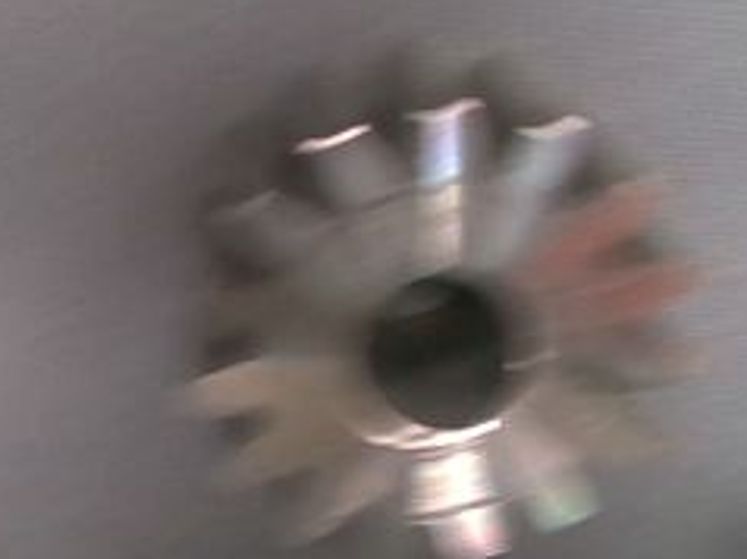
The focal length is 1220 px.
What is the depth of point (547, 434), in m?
0.117
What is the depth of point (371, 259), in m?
0.109
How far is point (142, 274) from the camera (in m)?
0.116
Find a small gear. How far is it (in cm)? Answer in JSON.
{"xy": [528, 334], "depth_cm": 11.4}
